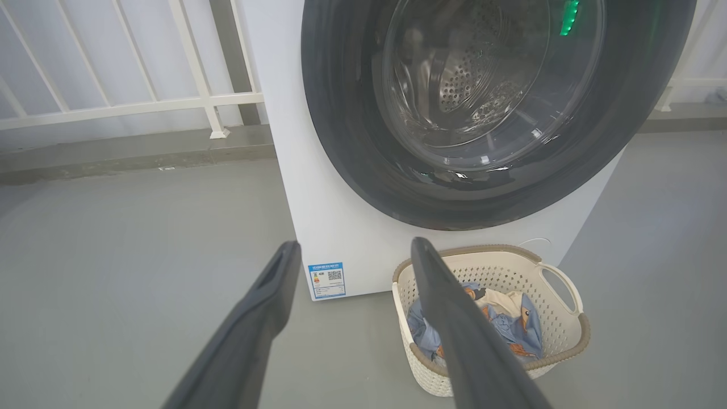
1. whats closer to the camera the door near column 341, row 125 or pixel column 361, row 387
the door near column 341, row 125
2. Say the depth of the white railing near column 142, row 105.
99.3 centimetres
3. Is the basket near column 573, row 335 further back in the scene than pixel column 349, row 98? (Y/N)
Y
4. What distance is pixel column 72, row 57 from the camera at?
87.4 centimetres
